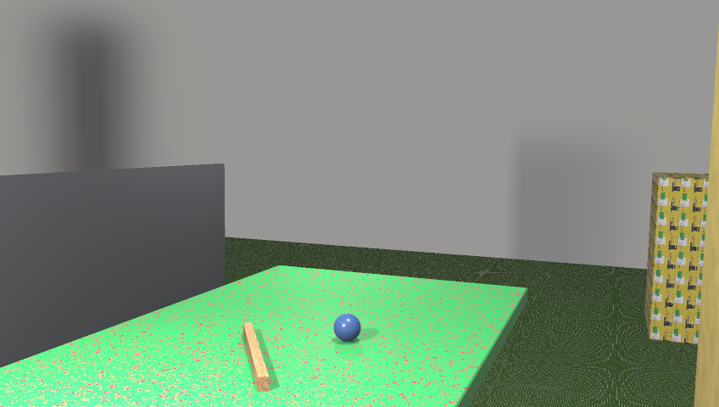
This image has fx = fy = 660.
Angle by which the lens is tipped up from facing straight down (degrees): 84°
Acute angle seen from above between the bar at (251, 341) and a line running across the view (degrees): 76°
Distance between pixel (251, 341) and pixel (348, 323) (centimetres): 13.8 centimetres
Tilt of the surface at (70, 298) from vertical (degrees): 0°
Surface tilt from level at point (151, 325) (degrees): 0°
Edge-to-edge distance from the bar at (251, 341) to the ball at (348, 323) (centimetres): 11.2 centimetres
